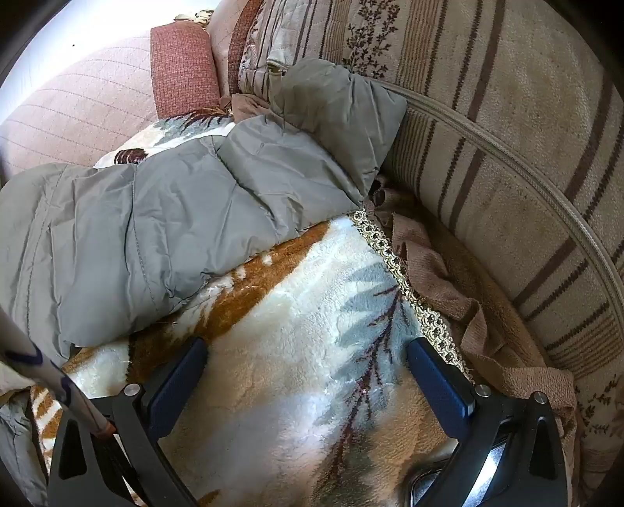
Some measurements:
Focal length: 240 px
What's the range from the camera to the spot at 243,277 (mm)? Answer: Around 136 millimetres.
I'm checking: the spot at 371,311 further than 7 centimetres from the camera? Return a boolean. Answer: True
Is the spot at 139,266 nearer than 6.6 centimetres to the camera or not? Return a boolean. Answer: False
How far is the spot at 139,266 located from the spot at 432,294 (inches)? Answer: Looks like 6.9 inches.
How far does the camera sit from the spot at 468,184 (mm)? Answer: The depth is 122 millimetres.
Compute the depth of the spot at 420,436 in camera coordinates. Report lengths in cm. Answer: Approximately 9.2 centimetres.
